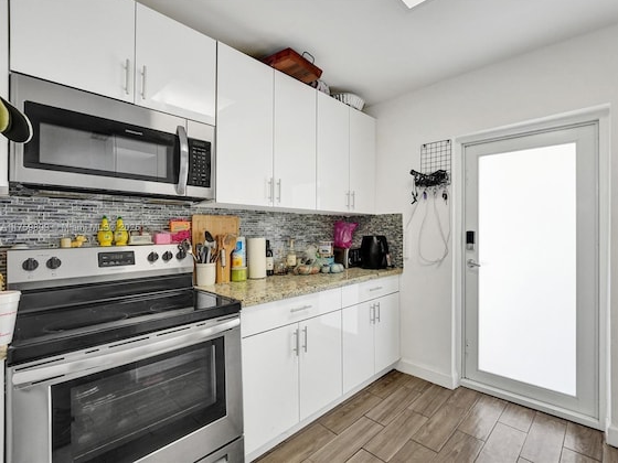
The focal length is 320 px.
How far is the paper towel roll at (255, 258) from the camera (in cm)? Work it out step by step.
Endpoints: (256, 237), (257, 279)
Real size ≈ 29.7 cm
Apparent size = √((257 - 256)² + (279 - 237)²) = 42 px
Distance from the camera = focal length · real size / apparent size = 320 · 29.7 / 42 = 226.3 cm
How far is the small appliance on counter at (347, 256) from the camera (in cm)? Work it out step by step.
Endpoints: (333, 257), (360, 257)
Real size ≈ 23.8 cm
Apparent size = 360 - 333 = 27 px
Distance from the camera = focal length · real size / apparent size = 320 · 23.8 / 27 = 282.1 cm
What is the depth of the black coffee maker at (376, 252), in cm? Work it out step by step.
Endpoints: (374, 234), (374, 269)
Real size ≈ 30.0 cm
Apparent size = 269 - 234 = 35 px
Distance from the camera = focal length · real size / apparent size = 320 · 30.0 / 35 = 274.3 cm
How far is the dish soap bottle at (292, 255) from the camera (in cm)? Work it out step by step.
Endpoints: (291, 238), (291, 271)
Real size ≈ 26.1 cm
Apparent size = 271 - 238 = 33 px
Distance from the camera = focal length · real size / apparent size = 320 · 26.1 / 33 = 253.1 cm
